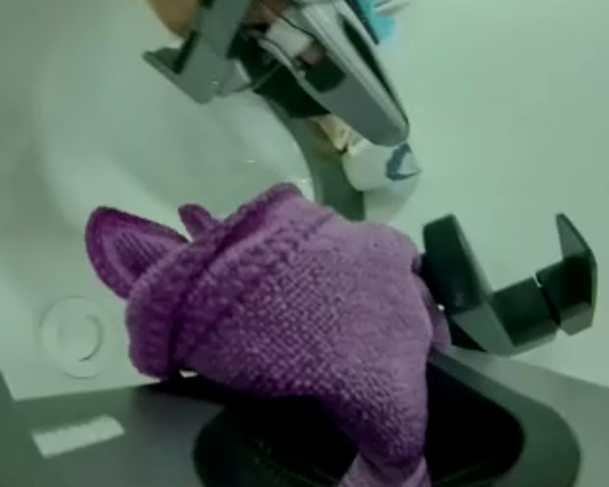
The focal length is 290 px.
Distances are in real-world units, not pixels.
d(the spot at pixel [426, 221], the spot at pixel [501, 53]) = 40.6 cm
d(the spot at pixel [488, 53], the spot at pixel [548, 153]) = 32.2 cm
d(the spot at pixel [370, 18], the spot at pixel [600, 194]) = 76.9 cm
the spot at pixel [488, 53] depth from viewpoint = 41.3 cm
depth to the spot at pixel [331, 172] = 33.7 cm
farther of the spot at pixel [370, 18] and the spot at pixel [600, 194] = the spot at pixel [370, 18]
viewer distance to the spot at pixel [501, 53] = 38.9 cm
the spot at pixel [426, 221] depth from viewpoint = 31.8 cm
